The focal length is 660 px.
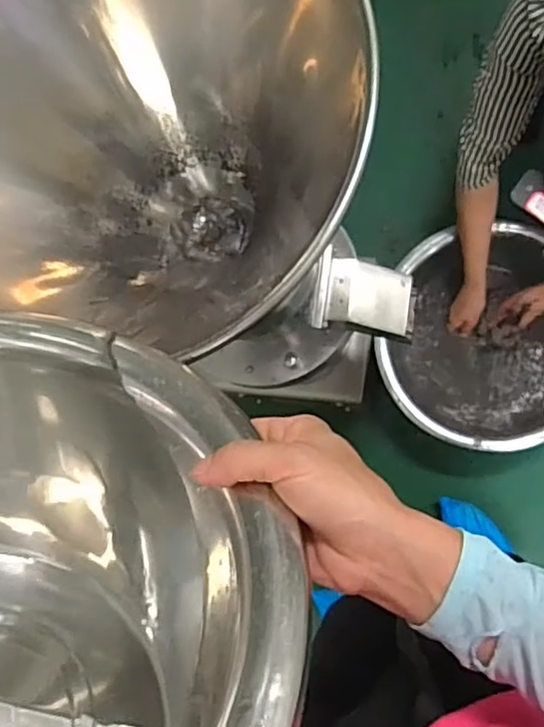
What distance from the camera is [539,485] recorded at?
116.2 centimetres

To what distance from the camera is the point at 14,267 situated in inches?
23.31

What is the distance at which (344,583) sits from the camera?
303 mm

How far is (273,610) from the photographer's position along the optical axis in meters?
0.264

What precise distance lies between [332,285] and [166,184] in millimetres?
238

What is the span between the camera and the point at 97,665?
0.410 meters

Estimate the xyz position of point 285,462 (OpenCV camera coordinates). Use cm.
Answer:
(0.9, 4.7, 30.2)

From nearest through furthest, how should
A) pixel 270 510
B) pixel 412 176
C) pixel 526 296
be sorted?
1. pixel 270 510
2. pixel 526 296
3. pixel 412 176

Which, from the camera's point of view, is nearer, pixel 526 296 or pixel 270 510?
pixel 270 510

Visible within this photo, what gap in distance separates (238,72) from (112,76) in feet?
0.528

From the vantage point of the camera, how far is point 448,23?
1297mm

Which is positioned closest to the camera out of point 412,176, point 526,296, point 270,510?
point 270,510

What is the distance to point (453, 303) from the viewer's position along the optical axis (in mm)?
1155

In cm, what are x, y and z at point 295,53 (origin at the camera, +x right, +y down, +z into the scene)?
(2.2, -22.5, 49.4)

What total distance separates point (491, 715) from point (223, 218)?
1.733 ft

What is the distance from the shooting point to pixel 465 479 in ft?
3.905

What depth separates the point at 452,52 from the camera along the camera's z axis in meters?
1.285

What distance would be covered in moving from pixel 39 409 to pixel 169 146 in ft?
1.238

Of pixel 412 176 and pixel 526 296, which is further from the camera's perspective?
pixel 412 176

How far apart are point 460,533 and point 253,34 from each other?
342 mm

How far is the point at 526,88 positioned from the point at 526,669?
78.7 centimetres

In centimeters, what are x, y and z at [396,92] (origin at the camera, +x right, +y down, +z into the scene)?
(25.0, -51.7, 127.0)
